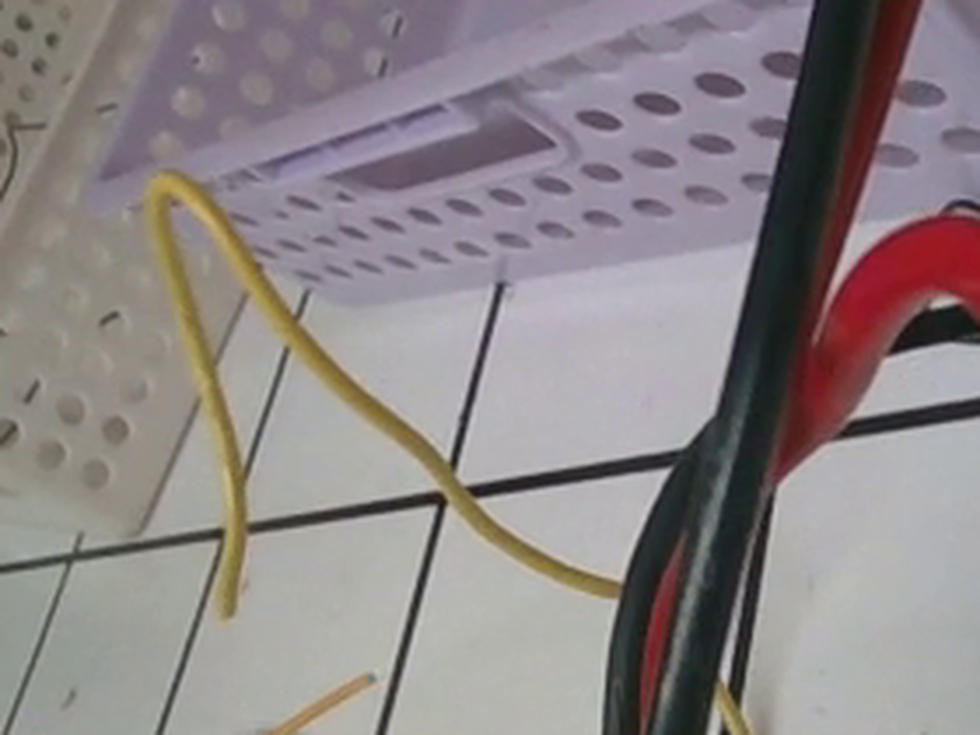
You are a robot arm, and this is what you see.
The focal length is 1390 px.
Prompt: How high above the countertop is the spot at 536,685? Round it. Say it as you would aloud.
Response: Zero centimetres

